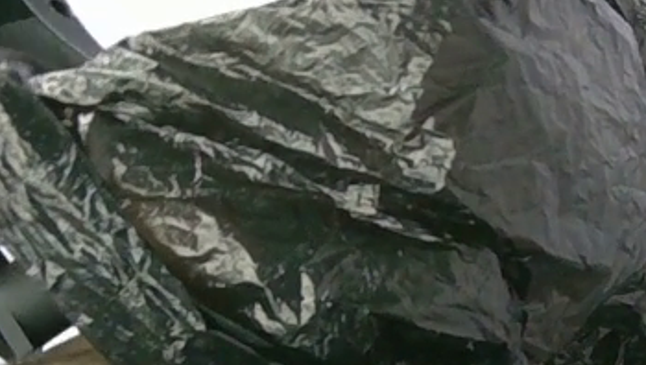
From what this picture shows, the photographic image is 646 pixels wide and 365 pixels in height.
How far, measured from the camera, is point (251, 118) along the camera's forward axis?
0.277 ft

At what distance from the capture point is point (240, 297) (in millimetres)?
81

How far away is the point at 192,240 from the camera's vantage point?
83mm

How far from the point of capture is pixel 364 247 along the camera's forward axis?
0.266ft

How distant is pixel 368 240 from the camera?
8.2 cm

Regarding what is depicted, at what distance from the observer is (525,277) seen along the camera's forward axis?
0.09 m

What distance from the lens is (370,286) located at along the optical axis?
3.13 inches

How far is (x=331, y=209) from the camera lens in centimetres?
8.2

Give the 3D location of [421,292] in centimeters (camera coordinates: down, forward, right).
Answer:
(1.1, 8.0, 1.0)
